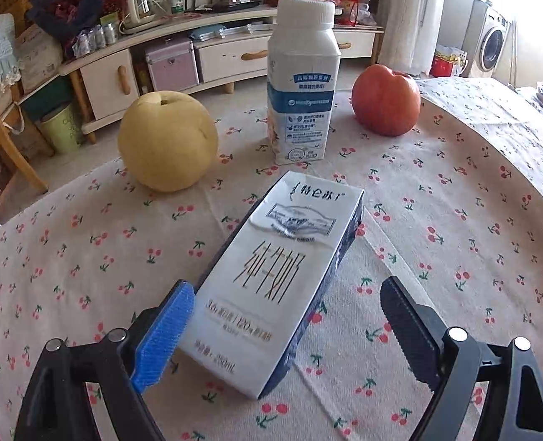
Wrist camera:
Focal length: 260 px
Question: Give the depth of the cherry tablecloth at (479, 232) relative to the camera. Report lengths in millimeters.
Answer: That's 167 mm.

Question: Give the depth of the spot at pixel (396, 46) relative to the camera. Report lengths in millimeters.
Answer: That's 1210 mm.

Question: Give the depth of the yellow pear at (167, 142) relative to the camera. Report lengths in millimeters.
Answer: That's 161 mm.

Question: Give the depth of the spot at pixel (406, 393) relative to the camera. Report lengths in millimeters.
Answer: That's 107 mm.

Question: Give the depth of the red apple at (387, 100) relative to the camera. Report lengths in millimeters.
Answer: That's 212 mm.

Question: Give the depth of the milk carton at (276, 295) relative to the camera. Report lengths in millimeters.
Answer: That's 116 mm.

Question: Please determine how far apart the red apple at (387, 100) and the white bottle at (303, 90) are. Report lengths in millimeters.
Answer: It's about 106 mm.

